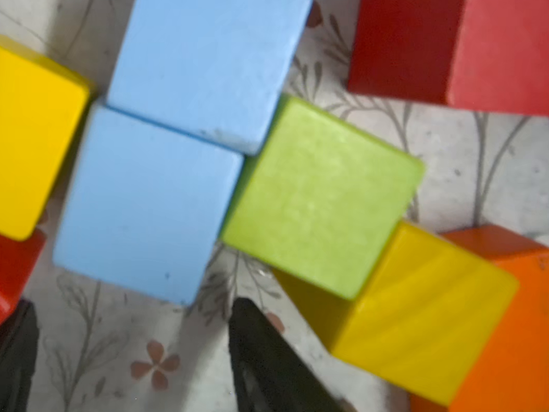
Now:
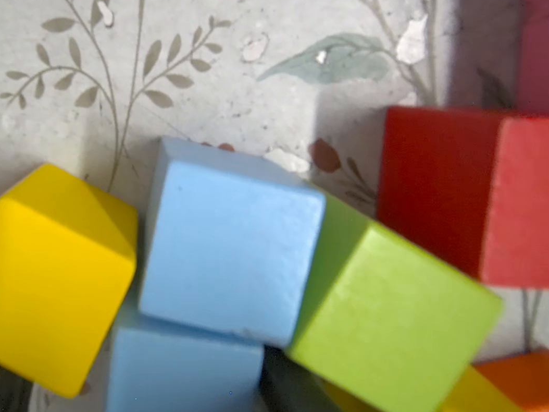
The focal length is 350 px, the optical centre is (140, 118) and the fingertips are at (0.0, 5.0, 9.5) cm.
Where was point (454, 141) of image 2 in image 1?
out of view
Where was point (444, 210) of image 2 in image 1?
[414, 50]
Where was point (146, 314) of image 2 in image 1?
[113, 106]
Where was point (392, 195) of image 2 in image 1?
[365, 53]
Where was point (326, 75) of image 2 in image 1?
out of view
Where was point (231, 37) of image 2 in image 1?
out of view
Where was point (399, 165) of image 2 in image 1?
[379, 17]
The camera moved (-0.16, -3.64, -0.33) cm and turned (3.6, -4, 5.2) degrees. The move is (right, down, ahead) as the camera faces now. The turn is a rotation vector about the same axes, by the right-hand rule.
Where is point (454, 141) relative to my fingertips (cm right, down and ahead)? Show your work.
In image 1: out of view, so can't triangulate
Estimated depth ≈ 7.6 cm
Right of the camera = (x − centre x) × depth ÷ focal length = (454 − 140) × 7.6 ÷ 350 = 6.8 cm
Down from the camera = (y − centre y) × depth ÷ focal length = (141 − 118) × 7.6 ÷ 350 = 0.5 cm
Offset = (right, down, depth) − fingertips = (6.8, 0.5, 7.6) − (0.0, 5.0, 9.5) = (6.8, -4.5, -1.9) cm
Would closing now pinch that exact spot? no
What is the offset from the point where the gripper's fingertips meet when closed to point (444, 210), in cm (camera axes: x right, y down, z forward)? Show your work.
In image 1: (414, 50)
Lens distortion: small
Corrected for the turn = (414, 50) rotated by (-3.6, 4, -5.2) degrees = (445, 43)
Disparity in y = 43 − 210 = -167 px
Pixels from centre = 43 − 118 = -75 px
Depth = (focal length × move down − pixels from centre × move ahead) ÷ disparity = (350 × (-3.64) − (-75) × (-0.33)) ÷ (-167) = (-1274 − 24.75) ÷ (-167) = -1298.75 ÷ (-167) = 7.8 cm
Right of the camera ≈ 6.9 cm
Down from the camera ≈ 1.9 cm
Offset = (right, down, depth) − fingertips = (6.9, 1.9, 7.8) − (0.0, 5.0, 9.5) = (6.9, -3.1, -1.7) cm
Would closing now pinch that exact spot? no
